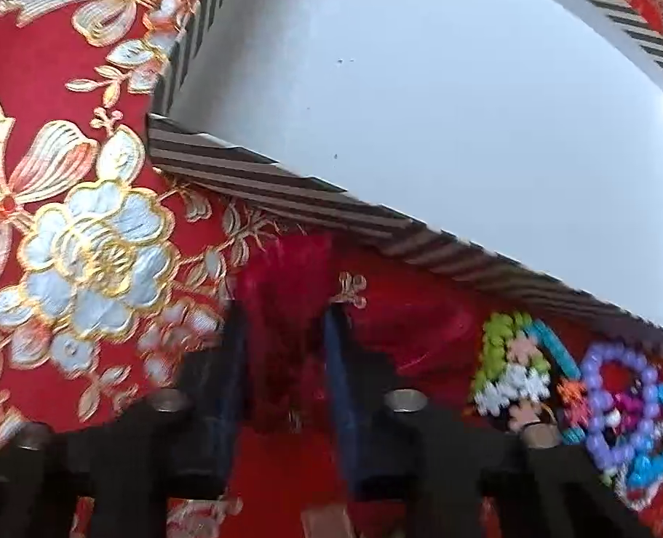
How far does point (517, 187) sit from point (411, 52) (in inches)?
3.06

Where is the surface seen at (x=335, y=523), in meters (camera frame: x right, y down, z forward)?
(0.003, 0.076, 0.118)

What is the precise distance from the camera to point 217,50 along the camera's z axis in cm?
14.4

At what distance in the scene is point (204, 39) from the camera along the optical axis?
0.130 m

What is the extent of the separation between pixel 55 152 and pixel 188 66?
0.056 meters

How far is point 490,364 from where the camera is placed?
15.8 cm

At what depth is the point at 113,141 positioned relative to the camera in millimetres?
137

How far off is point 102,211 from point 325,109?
90 mm

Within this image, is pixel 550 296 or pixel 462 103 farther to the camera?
pixel 462 103

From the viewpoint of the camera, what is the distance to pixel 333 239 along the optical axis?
152 mm

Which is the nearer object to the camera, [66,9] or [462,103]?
[66,9]

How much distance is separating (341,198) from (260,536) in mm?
112

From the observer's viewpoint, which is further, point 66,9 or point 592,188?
point 592,188

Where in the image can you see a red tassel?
[286, 288]

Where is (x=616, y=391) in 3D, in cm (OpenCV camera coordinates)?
(14.5, 6.6, 19.0)

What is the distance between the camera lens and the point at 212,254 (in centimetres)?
14.2

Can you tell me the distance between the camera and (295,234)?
0.491ft

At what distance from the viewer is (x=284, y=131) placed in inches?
6.15
